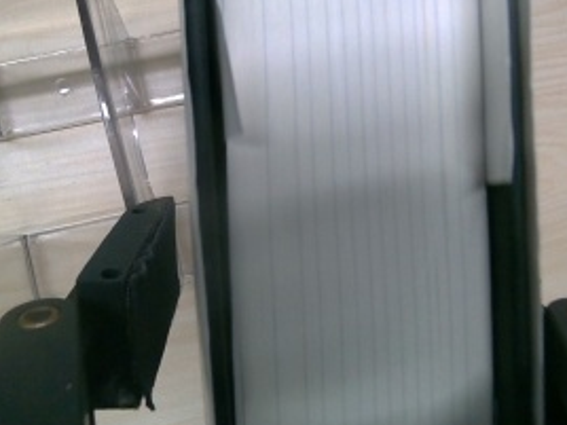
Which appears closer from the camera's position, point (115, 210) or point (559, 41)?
point (115, 210)

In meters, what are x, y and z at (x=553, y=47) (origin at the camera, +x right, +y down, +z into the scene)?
(0.168, -0.104, 0.300)

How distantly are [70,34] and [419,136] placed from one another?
0.248m

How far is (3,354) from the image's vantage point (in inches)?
2.37

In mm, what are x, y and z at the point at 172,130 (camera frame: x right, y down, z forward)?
(-64, -47, 258)

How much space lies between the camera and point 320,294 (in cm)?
6.2

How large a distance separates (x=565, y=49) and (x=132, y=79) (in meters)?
0.269

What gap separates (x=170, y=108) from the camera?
0.257 m

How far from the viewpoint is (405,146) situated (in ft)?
0.204

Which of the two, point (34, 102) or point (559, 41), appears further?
point (559, 41)

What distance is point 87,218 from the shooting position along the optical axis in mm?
250

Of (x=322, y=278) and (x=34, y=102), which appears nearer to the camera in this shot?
(x=322, y=278)

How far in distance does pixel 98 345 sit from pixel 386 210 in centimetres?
5.0

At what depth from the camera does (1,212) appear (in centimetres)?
24.2

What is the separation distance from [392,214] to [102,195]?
0.222m

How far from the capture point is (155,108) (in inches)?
10.08

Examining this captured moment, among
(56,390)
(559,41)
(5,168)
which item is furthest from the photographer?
(559,41)

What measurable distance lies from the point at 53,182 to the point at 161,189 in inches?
2.36

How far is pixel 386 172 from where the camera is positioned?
2.44 inches

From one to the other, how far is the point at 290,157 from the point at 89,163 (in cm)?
22.0

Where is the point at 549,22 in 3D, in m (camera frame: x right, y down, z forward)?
(0.166, -0.120, 0.299)

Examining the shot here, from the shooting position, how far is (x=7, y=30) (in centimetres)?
24.0

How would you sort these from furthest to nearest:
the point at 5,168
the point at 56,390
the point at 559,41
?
the point at 559,41 → the point at 5,168 → the point at 56,390
